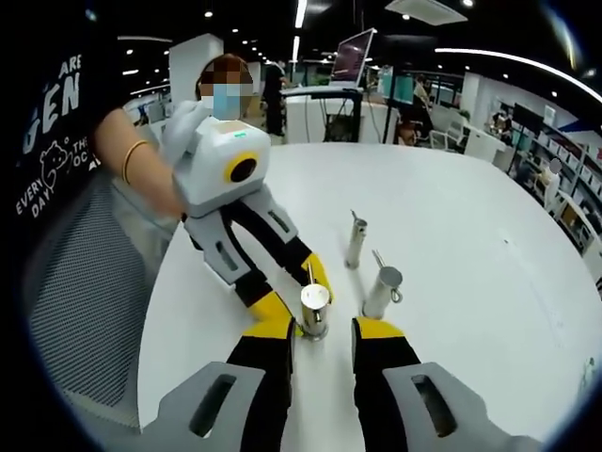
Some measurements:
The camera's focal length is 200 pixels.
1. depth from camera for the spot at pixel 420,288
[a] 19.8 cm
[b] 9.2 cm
a
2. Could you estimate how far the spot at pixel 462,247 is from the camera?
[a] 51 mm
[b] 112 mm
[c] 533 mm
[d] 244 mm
d
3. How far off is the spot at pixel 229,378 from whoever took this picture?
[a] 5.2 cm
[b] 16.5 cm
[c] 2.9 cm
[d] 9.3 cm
a
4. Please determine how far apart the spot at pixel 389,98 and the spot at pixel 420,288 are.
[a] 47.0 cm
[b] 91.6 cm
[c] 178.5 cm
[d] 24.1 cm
c
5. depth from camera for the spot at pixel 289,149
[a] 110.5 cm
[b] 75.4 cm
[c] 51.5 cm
c
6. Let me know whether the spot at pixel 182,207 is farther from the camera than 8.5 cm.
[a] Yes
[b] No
a
